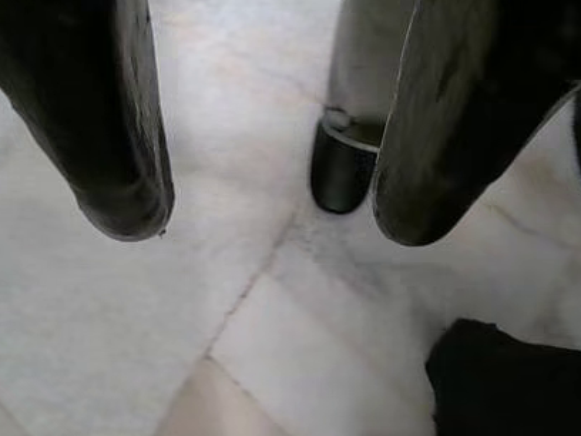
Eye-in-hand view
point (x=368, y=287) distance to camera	60.2cm.
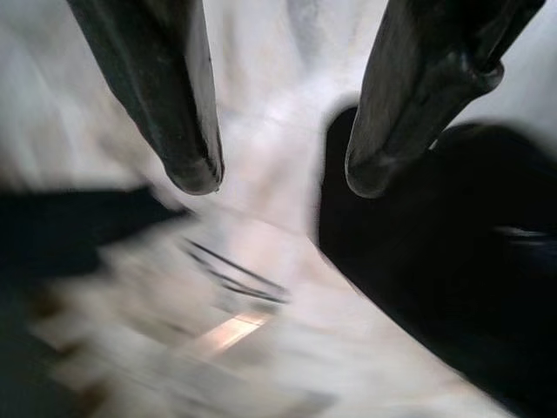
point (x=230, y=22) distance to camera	90.4cm.
